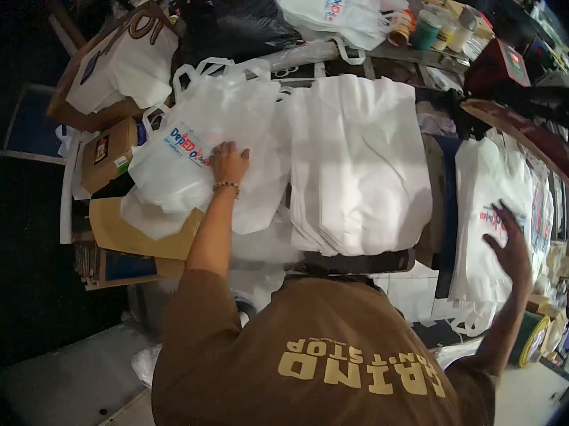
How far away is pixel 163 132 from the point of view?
2.121ft

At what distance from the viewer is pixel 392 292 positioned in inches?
48.59

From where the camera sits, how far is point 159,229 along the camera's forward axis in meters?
0.516

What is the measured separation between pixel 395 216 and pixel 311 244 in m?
0.215

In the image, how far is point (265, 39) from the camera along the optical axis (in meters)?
0.528

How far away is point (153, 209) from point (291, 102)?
0.474m

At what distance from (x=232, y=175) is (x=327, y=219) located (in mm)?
264

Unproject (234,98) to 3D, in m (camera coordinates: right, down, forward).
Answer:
(-0.152, -0.350, 0.592)

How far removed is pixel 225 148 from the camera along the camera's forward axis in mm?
560

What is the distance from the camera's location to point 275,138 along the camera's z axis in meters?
0.595

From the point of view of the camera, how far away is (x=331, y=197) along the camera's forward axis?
0.472 meters

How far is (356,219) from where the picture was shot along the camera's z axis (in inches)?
18.46

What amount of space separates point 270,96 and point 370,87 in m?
0.288

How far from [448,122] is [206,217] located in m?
0.716

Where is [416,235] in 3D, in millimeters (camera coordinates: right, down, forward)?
(322, 54, 464)

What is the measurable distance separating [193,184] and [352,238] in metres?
0.420

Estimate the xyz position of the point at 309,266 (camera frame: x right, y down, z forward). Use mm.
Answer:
(72, 153, 609)

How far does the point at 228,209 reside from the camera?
1.563ft
